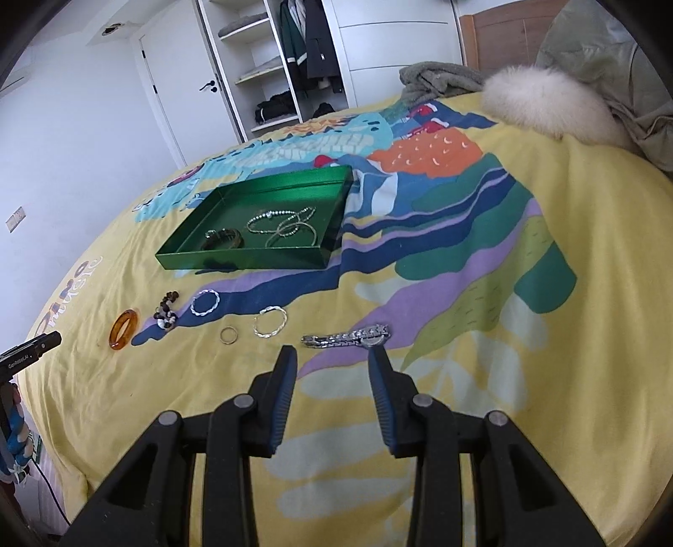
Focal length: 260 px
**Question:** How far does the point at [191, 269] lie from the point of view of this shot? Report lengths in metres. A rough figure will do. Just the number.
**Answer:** 0.35

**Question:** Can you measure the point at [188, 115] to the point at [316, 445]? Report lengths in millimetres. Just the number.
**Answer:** 2564

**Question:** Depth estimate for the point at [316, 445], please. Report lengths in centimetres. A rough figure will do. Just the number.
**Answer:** 15

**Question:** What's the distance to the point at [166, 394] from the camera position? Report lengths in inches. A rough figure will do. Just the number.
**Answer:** 9

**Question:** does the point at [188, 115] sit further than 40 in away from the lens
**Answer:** Yes

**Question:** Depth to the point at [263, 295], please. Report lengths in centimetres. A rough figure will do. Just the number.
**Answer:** 28

